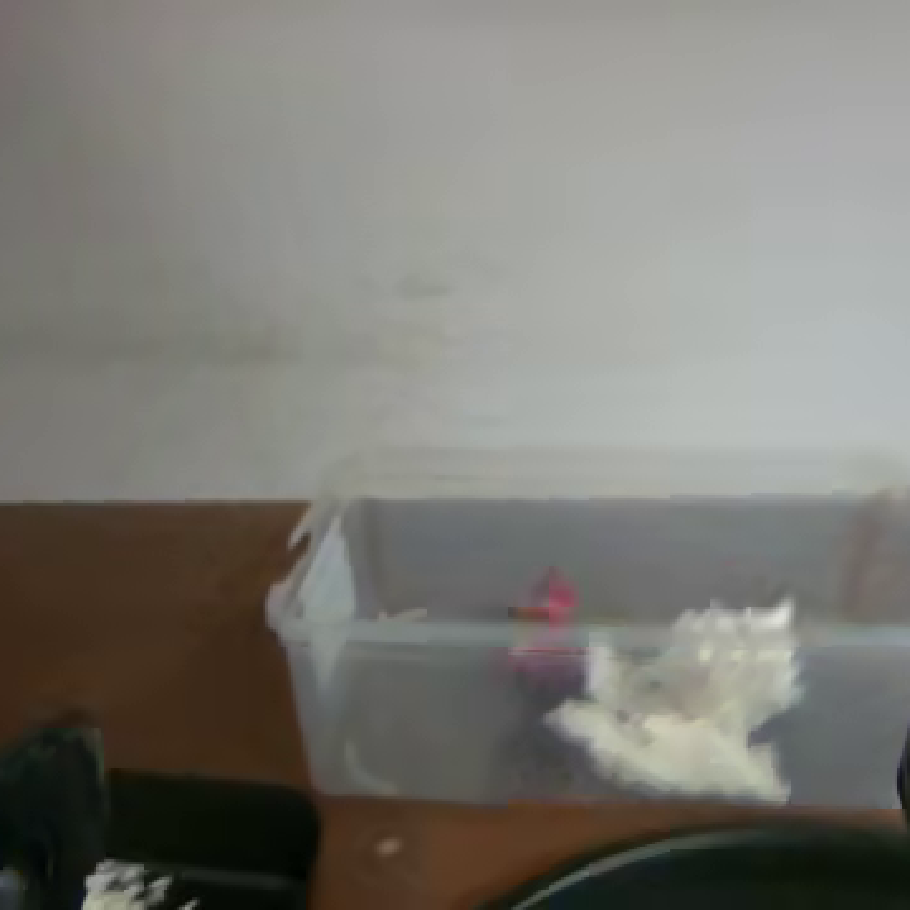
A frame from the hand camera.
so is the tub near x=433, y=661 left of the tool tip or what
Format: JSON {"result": true}
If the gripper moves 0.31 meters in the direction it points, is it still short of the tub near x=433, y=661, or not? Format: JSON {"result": false}
